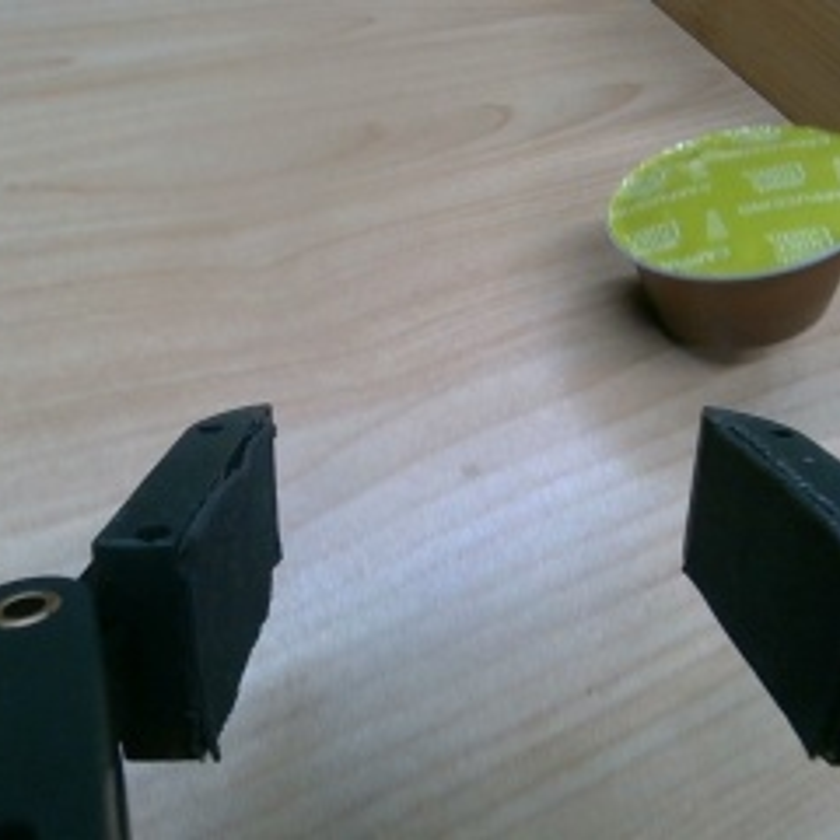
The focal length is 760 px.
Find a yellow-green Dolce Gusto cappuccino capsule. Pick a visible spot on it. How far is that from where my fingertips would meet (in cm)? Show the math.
Where the fingertips would meet: pixel (474, 470), depth ~ 11.4 cm
Yellow-green Dolce Gusto cappuccino capsule: pixel (740, 215), depth ~ 15.0 cm
Ahead = object depth - fingertip depth = 15.0 - 11.4 = 3.6 cm
Right of the fingertips ~ 5.6 cm
Down from the fingertips ~ -4.8 cm
Straight-line distance = sqrt(ahead**2 + right**2 + down**2) = sqrt(3.6**2 + 5.6**2 + (-4.8)**2) = 8.2 cm
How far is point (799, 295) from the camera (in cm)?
15.0
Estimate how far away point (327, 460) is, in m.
0.151
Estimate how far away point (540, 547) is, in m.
0.145
